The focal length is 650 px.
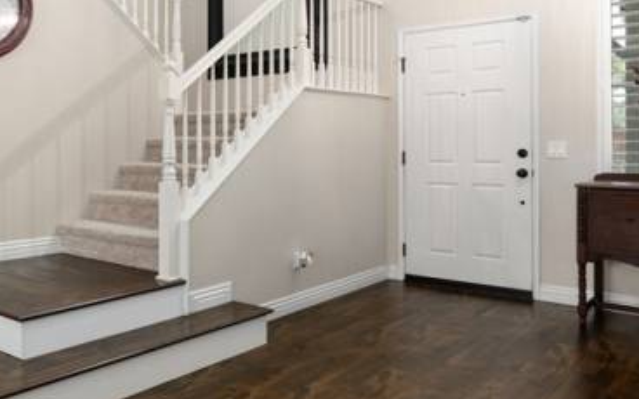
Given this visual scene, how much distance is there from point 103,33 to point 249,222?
1852 mm

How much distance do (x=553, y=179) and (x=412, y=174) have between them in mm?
1035

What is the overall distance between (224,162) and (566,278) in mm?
2657

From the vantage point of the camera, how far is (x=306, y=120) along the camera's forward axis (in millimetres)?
4629

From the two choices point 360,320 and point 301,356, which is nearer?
point 301,356

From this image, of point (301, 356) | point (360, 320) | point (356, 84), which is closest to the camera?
point (301, 356)

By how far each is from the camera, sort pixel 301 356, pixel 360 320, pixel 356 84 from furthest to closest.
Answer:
pixel 356 84 > pixel 360 320 > pixel 301 356

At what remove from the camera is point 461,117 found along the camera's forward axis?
530 centimetres

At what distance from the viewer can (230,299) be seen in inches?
158

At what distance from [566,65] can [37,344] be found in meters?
3.94

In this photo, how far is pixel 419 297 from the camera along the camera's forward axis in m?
5.15

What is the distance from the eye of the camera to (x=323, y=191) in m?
4.84

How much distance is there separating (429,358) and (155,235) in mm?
1704

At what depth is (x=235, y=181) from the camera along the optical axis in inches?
158

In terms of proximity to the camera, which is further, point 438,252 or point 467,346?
point 438,252

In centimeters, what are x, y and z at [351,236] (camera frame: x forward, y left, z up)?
(520, -21, -27)

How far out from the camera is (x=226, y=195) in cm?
395

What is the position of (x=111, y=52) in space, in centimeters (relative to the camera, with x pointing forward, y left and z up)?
(469, 157, 111)

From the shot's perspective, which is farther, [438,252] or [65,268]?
[438,252]

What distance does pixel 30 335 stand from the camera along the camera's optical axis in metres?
2.89

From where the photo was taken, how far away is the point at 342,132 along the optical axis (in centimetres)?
503

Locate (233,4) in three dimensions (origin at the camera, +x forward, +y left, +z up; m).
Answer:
(6.36, 0.87, 1.97)

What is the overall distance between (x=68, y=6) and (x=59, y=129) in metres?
0.88
